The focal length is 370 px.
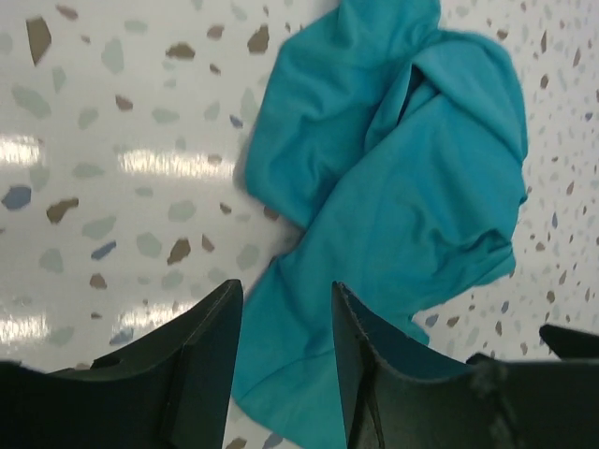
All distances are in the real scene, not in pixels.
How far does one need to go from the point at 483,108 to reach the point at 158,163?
0.249m

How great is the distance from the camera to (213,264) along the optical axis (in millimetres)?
262

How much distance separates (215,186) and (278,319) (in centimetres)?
11.0

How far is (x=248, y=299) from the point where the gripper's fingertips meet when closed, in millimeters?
132

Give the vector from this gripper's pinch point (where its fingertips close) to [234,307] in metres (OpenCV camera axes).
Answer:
(-0.017, 0.003, -0.021)

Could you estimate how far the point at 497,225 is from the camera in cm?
29.3

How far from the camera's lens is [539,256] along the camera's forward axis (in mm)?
455

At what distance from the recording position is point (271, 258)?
283 mm

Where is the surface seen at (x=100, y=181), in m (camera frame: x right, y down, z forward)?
(-0.127, -0.029, 0.225)

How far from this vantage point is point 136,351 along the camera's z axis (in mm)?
78

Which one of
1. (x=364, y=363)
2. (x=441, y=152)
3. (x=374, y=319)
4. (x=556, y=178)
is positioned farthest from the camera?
(x=556, y=178)

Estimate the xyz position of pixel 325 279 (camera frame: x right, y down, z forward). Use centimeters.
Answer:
(1.4, 3.7, 26.5)

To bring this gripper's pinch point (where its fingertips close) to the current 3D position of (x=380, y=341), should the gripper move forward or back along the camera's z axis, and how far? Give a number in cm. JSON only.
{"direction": "back", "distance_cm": 6.3}

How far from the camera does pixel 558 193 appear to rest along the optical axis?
465 millimetres

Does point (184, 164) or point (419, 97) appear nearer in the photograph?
point (184, 164)

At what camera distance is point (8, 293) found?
0.678 feet

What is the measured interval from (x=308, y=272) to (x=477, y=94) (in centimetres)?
19.4

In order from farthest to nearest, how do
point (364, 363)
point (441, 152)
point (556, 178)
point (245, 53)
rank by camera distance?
point (556, 178)
point (441, 152)
point (245, 53)
point (364, 363)

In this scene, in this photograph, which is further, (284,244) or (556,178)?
(556,178)

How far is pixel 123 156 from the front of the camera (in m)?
0.230

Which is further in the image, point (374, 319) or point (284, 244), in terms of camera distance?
point (284, 244)

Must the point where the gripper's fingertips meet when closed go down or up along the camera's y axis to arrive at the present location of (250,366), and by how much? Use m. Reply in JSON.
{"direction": "down", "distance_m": 0.079}

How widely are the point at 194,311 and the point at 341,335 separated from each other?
0.043m

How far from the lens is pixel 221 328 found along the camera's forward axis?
0.348 feet

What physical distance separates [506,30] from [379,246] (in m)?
0.303

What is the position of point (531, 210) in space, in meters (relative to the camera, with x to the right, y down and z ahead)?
(0.274, -0.020, 0.439)

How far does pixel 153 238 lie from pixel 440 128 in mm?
225
